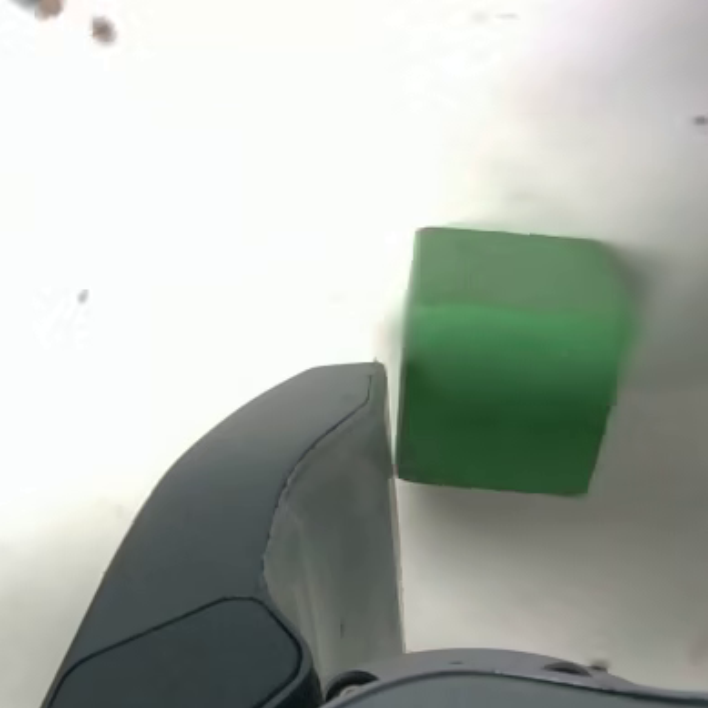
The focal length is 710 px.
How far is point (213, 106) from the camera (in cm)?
14.6
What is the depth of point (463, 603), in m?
0.223
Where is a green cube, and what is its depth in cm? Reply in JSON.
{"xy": [514, 372], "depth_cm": 12.4}
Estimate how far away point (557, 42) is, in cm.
13.4
